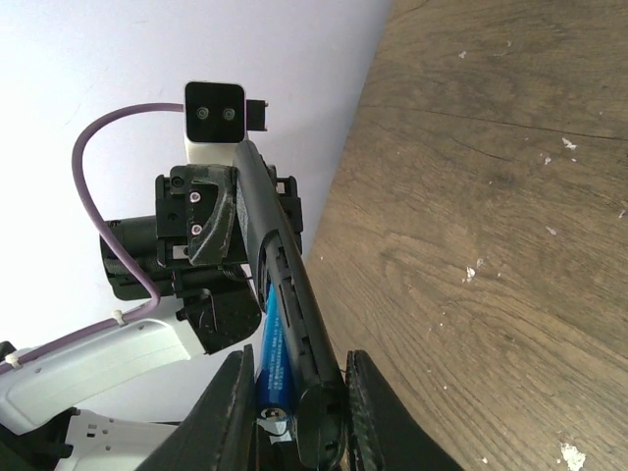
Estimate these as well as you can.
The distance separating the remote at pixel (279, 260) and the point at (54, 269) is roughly 66.4 cm.
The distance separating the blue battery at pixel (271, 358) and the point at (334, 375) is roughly 1.7 cm.
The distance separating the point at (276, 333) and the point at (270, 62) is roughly 60.9 cm.
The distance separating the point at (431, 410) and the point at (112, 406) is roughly 67.0 cm.
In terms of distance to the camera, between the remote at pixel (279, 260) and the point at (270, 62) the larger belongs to the point at (270, 62).
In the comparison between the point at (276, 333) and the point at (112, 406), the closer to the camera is the point at (276, 333).
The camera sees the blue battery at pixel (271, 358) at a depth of 9.4 cm.
